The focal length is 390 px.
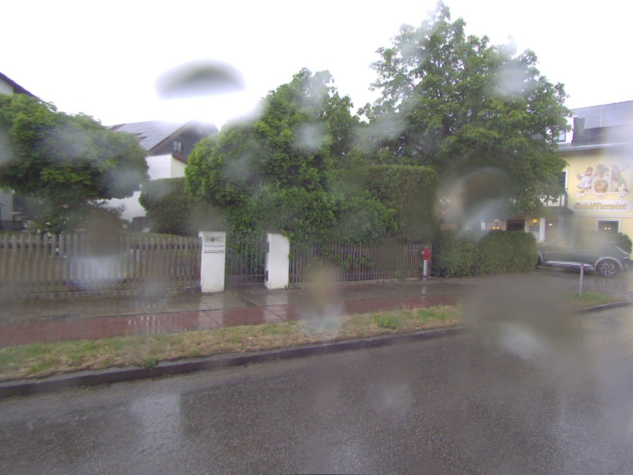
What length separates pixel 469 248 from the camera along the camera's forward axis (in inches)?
526

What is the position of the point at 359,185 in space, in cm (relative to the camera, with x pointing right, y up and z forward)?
(126, 146, 1145)

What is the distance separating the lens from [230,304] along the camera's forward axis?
8.47 meters

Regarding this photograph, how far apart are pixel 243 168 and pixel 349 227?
3120mm

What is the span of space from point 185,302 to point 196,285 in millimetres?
406

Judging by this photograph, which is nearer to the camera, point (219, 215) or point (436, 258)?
point (219, 215)

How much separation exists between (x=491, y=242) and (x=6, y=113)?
48.6 feet

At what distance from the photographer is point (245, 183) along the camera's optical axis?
9.37 metres

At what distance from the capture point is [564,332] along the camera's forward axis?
939 inches

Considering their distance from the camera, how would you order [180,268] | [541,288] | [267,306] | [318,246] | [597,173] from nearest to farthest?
[180,268]
[267,306]
[318,246]
[541,288]
[597,173]

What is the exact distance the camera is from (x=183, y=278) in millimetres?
8139

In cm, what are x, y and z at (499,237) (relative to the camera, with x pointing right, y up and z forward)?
(689, 1, 1443)

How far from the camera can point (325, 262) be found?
32.9ft

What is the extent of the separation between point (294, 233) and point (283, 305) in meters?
1.66

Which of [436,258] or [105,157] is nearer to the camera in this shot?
[105,157]

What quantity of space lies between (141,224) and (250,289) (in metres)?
18.8

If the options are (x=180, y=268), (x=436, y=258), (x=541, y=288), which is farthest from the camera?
(x=436, y=258)

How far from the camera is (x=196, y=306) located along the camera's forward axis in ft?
26.8

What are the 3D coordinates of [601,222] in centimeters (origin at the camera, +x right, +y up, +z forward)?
(1729, 88, 2303)

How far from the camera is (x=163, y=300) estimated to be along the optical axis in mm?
7766

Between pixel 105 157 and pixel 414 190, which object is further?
pixel 414 190

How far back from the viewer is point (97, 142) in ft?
34.0

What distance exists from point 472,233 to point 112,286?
11122mm
